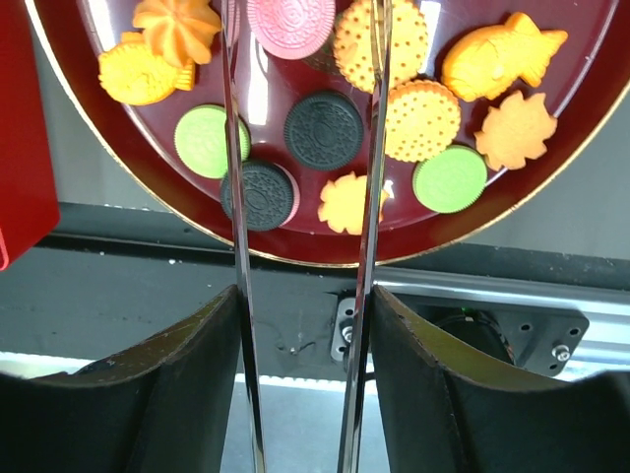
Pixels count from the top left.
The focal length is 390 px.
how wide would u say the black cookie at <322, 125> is Something like 0.044 metres.
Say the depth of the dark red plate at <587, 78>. It's about 0.210 metres away.
